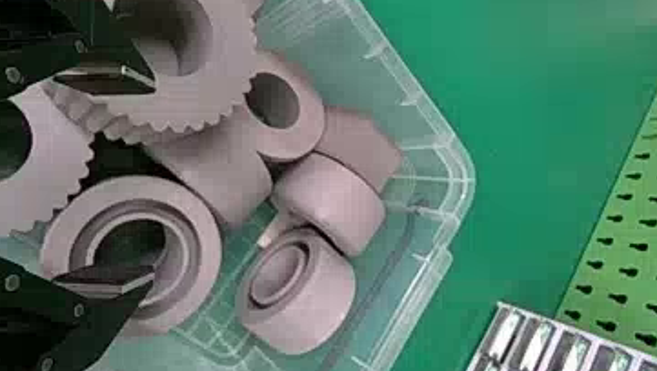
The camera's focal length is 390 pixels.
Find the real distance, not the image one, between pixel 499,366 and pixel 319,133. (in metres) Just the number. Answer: 0.41
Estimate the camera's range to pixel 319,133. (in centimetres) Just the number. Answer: 33
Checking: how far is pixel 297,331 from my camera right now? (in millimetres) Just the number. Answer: 301
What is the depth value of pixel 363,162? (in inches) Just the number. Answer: 13
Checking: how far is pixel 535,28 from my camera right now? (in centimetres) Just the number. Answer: 61
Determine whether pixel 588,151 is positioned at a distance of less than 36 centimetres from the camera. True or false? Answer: false
